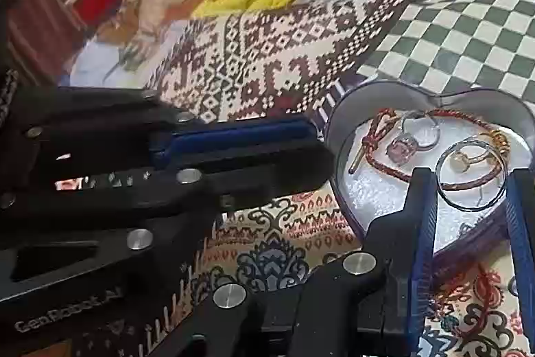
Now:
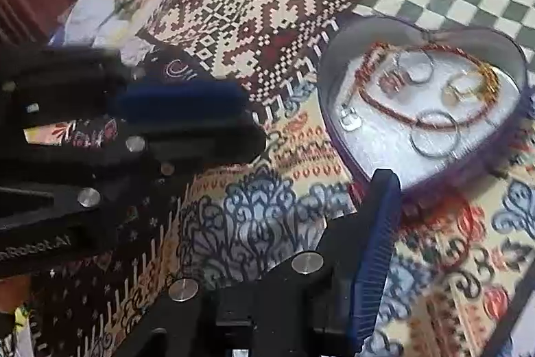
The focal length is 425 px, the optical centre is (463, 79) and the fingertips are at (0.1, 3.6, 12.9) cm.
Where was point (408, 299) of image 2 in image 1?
out of view
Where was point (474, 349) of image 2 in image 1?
out of view
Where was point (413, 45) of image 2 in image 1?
[419, 110]
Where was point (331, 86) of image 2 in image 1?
[339, 154]
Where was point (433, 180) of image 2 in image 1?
[447, 248]
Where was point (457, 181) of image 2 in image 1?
[473, 248]
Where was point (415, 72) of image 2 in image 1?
[422, 137]
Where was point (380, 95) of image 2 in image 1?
[388, 164]
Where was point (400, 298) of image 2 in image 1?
out of view
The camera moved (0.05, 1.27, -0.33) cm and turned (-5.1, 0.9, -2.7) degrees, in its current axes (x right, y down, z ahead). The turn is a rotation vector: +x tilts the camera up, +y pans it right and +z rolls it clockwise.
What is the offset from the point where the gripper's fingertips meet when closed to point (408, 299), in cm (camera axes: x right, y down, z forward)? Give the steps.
In image 1: out of view, so can't triangulate
Depth ~ 15.1 cm
Right of the camera ~ -2.2 cm
Down from the camera ~ 8.7 cm
Offset = (right, down, depth) - fingertips = (-2.2, 8.7, 15.1) - (0.1, 3.6, 12.9) = (-2.3, 5.1, 2.2) cm
Between the fingers? no
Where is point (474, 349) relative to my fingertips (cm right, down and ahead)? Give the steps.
In image 1: out of view, so can't triangulate
Depth ~ 13.6 cm
Right of the camera ~ 0.4 cm
Down from the camera ~ 10.2 cm
Offset = (right, down, depth) - fingertips = (0.4, 10.2, 13.6) - (0.1, 3.6, 12.9) = (0.3, 6.6, 0.7) cm
Between the fingers? no
